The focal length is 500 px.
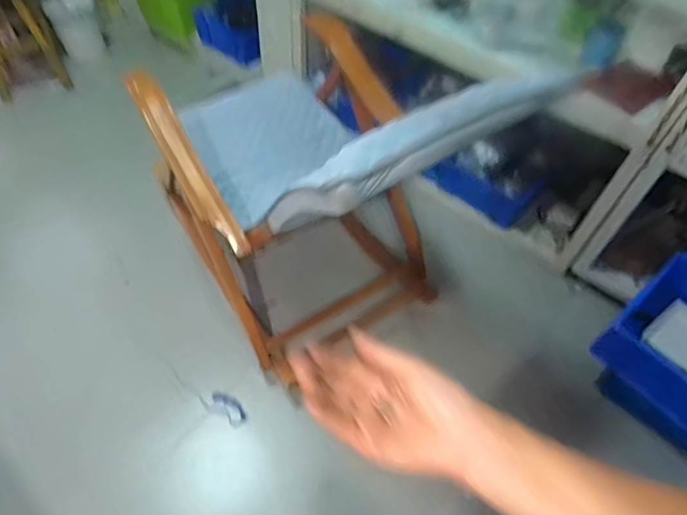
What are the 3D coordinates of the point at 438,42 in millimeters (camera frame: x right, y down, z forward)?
(276, -628, 1464)

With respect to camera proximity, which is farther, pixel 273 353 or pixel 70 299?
pixel 70 299

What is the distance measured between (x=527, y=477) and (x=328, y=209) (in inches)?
14.67

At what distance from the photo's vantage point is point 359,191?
23.64 inches

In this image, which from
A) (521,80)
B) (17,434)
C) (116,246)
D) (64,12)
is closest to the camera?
(17,434)

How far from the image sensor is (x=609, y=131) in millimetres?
1279

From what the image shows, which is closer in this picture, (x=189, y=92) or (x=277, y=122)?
(x=277, y=122)

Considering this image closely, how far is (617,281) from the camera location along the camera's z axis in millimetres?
1510

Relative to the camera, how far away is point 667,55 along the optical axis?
4.015 feet

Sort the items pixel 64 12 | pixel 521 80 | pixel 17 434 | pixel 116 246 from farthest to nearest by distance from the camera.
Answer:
pixel 64 12 → pixel 116 246 → pixel 521 80 → pixel 17 434

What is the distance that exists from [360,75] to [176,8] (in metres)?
1.09

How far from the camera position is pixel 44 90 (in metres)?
1.98

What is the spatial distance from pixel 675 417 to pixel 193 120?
1446 millimetres

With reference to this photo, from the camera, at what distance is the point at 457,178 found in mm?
1738

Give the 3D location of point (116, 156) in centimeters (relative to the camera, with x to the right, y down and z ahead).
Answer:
(-87.5, -39.1, 190.3)

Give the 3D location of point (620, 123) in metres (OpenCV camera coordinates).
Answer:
(0.669, -0.324, 1.230)

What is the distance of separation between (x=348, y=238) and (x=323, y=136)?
14.96 inches

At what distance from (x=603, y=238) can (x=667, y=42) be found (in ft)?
1.69

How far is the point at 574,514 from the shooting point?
0.32 metres

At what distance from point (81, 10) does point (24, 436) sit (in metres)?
1.72

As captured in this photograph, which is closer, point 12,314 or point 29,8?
point 12,314

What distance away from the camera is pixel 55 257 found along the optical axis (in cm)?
169.9

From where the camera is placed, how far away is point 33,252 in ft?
5.57
